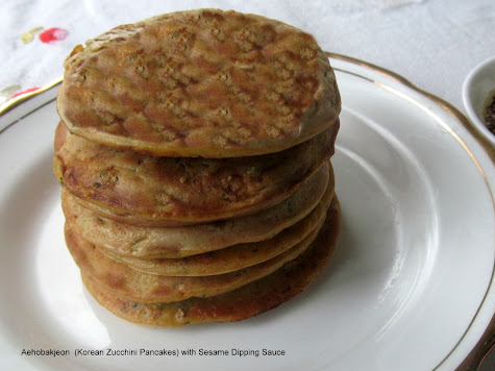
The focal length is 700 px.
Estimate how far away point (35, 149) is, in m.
0.281
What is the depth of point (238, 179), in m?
0.210
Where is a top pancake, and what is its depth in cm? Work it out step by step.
Position in the image: (199, 87)
Edge pixels: (59, 89), (335, 84)
Apparent size = sqrt((335 - 59)^2 + (89 - 84)^2) = 276 px
Real size: about 8.4 cm
Depth = focal length * real size / apparent size = 700 * 8.4 / 276 = 21.3 cm
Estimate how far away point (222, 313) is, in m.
0.234
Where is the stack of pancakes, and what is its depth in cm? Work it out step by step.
Position in the image: (198, 166)
Edge pixels: (186, 322), (211, 9)
Apparent size = sqrt((211 - 186)^2 + (322 - 9)^2) = 314 px
Real size: about 9.7 cm
Depth = focal length * real size / apparent size = 700 * 9.7 / 314 = 21.6 cm
